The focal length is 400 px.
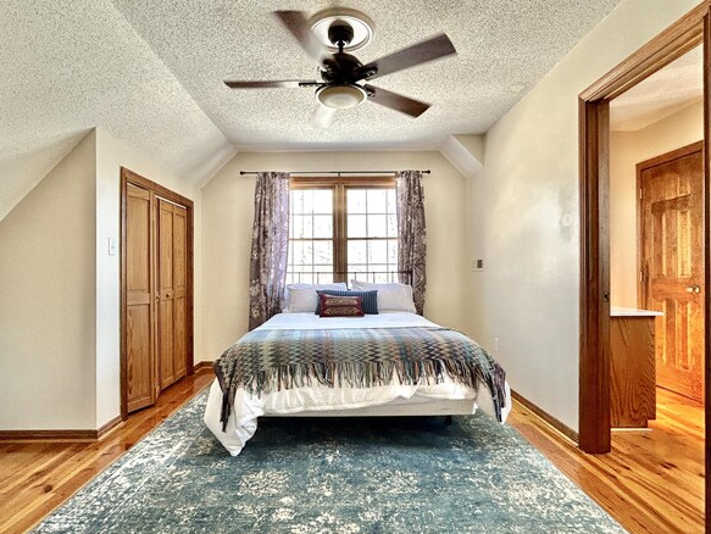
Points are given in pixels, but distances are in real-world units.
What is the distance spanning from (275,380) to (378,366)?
24.5 inches

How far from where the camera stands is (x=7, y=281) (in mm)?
2562

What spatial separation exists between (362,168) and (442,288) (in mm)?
1698

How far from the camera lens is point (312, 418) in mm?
2879

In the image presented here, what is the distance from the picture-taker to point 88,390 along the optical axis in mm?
2560

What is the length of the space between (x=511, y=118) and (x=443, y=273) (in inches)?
72.5

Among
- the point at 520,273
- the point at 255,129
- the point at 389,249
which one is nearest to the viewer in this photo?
the point at 520,273

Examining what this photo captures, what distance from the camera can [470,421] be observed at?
2844 millimetres

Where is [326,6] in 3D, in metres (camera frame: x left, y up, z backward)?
(0.16, 1.39, -2.15)

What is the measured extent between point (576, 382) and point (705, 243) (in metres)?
1.20

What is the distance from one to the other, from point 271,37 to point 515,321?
2843 mm

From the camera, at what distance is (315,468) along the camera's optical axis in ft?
6.97

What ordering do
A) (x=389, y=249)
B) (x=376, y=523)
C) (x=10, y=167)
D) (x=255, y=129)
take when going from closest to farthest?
(x=376, y=523) < (x=10, y=167) < (x=255, y=129) < (x=389, y=249)

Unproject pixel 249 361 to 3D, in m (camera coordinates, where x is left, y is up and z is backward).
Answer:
(0.64, -0.57, -2.34)

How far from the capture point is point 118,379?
2842 mm

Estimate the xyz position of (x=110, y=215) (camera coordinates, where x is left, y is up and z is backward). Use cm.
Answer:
(174, 37, -278)

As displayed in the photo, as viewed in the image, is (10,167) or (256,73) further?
(256,73)

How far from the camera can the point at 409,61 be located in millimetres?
2065

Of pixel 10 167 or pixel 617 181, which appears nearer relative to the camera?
pixel 10 167

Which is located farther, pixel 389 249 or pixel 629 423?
pixel 389 249

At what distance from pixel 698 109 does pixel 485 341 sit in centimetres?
267

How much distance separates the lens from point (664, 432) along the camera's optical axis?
270 centimetres

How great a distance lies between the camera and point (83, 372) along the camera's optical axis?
257 centimetres
